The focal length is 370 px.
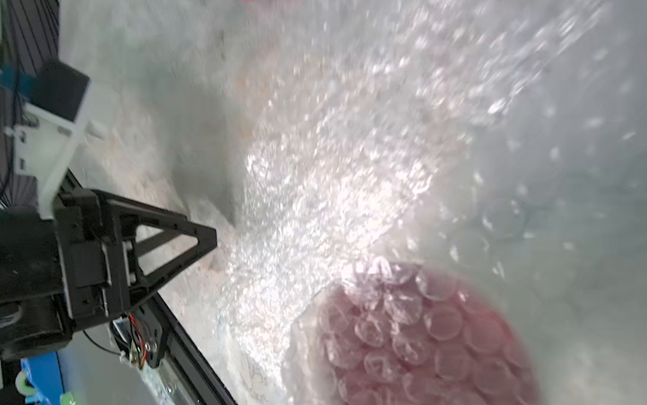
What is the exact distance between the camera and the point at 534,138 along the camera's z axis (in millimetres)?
170

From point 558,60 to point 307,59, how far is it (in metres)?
0.14

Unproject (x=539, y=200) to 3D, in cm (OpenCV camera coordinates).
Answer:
(9.6, 0.0, 16.9)

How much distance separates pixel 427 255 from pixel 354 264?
48 mm

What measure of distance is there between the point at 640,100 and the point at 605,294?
0.07 meters

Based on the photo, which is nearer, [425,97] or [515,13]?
[515,13]

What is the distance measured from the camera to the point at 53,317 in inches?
9.57

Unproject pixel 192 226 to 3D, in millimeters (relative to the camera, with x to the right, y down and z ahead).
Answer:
(-103, 18, 284)

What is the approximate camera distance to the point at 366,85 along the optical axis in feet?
0.73

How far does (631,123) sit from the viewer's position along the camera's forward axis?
0.496ft

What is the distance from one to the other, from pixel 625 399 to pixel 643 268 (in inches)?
2.04

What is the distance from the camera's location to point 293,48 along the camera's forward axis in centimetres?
25.6

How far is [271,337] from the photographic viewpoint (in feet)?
0.92

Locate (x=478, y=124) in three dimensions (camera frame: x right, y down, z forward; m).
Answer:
(0.074, -0.034, 0.185)

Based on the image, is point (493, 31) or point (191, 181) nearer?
point (493, 31)

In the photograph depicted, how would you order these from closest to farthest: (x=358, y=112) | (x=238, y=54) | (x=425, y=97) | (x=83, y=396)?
(x=425, y=97)
(x=358, y=112)
(x=238, y=54)
(x=83, y=396)

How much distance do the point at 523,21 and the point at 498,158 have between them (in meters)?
0.06

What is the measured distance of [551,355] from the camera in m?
0.17

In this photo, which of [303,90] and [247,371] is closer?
[303,90]

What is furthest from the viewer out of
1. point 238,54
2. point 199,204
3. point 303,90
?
point 199,204

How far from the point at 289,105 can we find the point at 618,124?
17.8 centimetres

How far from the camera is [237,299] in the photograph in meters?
0.31

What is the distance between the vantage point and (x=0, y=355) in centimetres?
25.0
